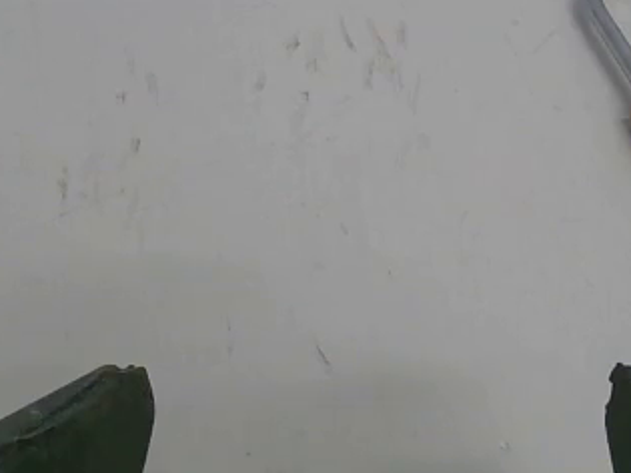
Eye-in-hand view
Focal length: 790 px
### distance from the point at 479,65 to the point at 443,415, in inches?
Around 5.4in, point to point.

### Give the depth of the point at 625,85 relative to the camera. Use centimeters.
Somewhere near 28.2cm.

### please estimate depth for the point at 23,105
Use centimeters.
Roughly 26.5cm.

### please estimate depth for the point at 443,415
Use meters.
Estimated at 0.210m.

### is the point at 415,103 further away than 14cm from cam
Yep.

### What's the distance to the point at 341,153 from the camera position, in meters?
Depth: 0.259m.

